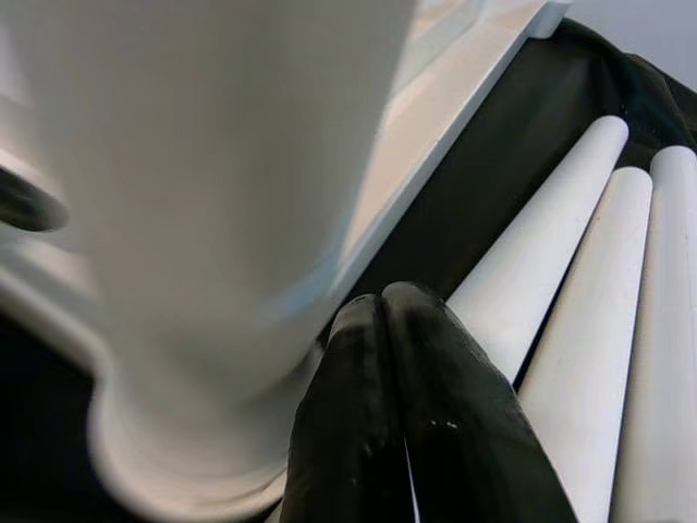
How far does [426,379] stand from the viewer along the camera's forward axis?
0.063 metres

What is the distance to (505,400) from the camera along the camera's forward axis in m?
0.063

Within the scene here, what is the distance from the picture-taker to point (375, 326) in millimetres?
77
